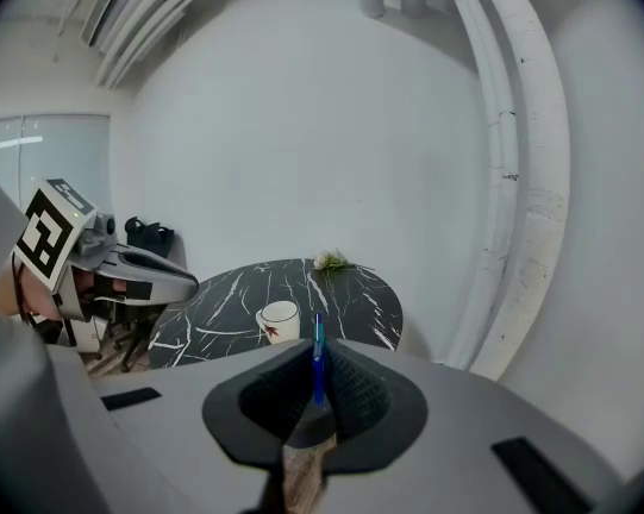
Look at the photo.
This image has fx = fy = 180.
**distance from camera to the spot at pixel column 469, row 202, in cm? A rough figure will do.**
67 centimeters

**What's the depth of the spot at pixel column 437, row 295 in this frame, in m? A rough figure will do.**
0.86 meters

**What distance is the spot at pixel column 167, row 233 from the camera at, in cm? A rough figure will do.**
132 centimeters

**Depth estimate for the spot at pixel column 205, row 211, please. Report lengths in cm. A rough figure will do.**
117 centimeters

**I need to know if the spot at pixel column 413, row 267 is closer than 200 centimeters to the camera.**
Yes

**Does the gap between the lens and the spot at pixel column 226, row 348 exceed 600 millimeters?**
No

